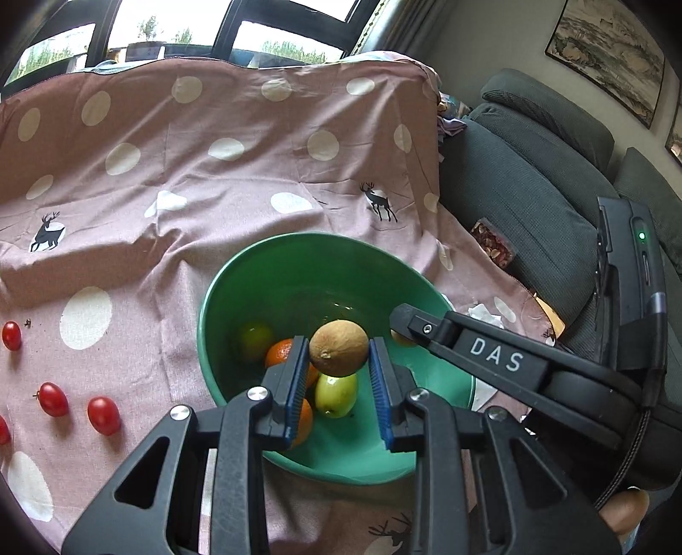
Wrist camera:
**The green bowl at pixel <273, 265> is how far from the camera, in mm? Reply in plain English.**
The z-distance from the camera to the green bowl at pixel <273, 265> is 214 mm.

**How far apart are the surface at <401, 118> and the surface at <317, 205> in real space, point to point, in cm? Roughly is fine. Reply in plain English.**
A straight line from the surface at <401, 118> to the surface at <317, 205> would be 31 cm long.

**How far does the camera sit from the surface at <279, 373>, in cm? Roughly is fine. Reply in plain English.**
The surface at <279, 373> sits 9 cm from the camera.

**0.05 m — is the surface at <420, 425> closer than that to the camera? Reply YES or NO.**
NO.

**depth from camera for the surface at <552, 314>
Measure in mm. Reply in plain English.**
The depth of the surface at <552, 314> is 448 mm.

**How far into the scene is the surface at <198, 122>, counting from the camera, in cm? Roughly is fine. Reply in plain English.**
From the viewpoint of this photo, the surface at <198, 122> is 37 cm away.

